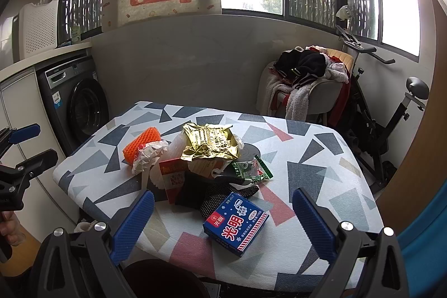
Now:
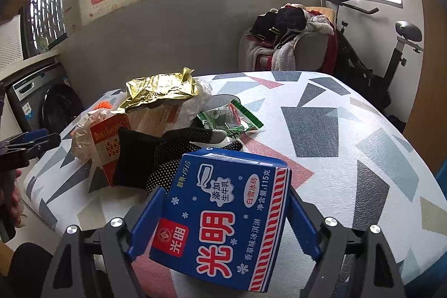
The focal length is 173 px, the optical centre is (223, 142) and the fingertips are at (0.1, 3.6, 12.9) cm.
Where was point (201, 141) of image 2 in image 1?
[236, 183]
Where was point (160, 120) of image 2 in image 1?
[208, 164]
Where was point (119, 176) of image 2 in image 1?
[180, 200]
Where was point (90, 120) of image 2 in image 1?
[155, 154]
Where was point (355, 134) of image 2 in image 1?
[332, 191]
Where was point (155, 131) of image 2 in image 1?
[203, 171]
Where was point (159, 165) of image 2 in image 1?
[210, 197]
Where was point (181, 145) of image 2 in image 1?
[224, 186]
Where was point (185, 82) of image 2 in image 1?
[230, 142]
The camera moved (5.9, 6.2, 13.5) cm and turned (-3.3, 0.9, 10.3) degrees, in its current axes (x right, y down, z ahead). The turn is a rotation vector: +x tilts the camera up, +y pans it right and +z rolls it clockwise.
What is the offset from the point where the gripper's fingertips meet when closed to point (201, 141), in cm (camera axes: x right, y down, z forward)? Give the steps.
In image 1: (236, 183)
Lens distortion: small
Corrected for the turn = (236, 183) rotated by (3.3, -0.9, -10.3) degrees = (239, 170)
Shift in x = 239 - 201 = 38 px
Pixels from centre = 239 - 223 = 16 px
Depth = (focal length * move right - pixels from centre * move ahead) / shift = (173 * 5.9 - 16 * 13.5) / 38 = (1020.7 - 216) / 38 = 804.7 / 38 = 21.2 cm
Right of the camera = (x - centre x) * depth / focal length = (201 - 223) * 21.2 / 173 = -2.7 cm
Down from the camera = (y - centre y) * depth / focal length = (141 - 142) * 21.2 / 173 = -0.1 cm
Offset = (right, down, depth) - fingertips = (-2.7, -0.1, 21.2) - (0.1, 3.6, 12.9) = (-2.8, -3.7, 8.3) cm
If I closed now, would that point be between the fingertips? no
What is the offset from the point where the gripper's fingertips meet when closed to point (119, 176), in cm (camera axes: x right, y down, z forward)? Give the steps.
In image 1: (180, 200)
Lens distortion: too large to triangulate
Depth by eye ≈ 18.6 cm
Right of the camera ≈ -13.2 cm
Down from the camera ≈ 4.3 cm
Offset = (right, down, depth) - fingertips = (-13.2, 4.3, 18.6) - (0.1, 3.6, 12.9) = (-13.3, 0.7, 5.7) cm
If I closed now, would that point be between the fingertips? no
